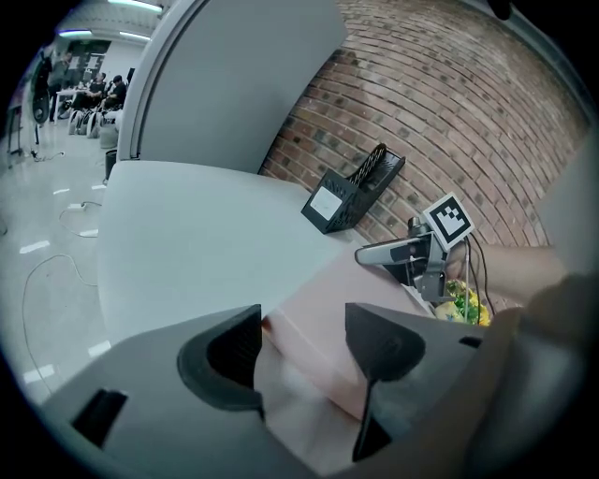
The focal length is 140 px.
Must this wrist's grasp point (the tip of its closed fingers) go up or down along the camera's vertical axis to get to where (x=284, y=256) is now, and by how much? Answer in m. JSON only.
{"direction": "up", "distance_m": 0.026}

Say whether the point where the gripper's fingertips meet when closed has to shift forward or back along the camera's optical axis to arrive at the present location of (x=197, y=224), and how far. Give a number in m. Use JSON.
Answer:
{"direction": "forward", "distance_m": 0.040}

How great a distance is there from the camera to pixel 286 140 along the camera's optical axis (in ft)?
1.962

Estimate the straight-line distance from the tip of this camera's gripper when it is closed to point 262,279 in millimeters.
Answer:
65

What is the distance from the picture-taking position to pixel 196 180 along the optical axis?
8.39 inches

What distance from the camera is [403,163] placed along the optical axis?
0.383 m

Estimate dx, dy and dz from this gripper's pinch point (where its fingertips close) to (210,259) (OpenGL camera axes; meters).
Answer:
(-0.102, 0.030, -0.019)

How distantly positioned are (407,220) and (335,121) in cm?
48.0

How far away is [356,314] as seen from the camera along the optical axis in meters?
0.079

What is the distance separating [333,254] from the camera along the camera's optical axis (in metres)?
0.280

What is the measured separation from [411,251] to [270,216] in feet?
0.790

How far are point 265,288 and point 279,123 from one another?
64.9cm

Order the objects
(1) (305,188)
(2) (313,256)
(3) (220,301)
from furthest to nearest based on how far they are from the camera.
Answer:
(1) (305,188)
(2) (313,256)
(3) (220,301)

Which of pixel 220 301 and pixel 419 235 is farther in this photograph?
pixel 419 235

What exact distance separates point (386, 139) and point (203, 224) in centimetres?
59.9

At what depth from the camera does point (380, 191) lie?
41.6 cm

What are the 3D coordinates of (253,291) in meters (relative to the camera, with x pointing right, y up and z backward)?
(-0.048, -0.054, -0.132)

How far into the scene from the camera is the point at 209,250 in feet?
0.447

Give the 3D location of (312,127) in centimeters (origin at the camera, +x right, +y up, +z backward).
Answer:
(4.5, 47.9, -52.6)

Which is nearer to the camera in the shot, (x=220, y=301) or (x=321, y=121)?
(x=220, y=301)

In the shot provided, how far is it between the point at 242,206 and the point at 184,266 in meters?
0.153

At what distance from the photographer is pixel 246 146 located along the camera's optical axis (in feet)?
1.581

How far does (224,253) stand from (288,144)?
25.34 inches

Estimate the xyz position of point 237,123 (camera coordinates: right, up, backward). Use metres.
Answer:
(-0.221, 0.393, -0.382)

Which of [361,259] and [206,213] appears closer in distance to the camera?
[206,213]

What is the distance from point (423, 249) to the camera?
6.64 inches

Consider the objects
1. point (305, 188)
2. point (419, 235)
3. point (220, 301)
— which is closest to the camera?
point (220, 301)
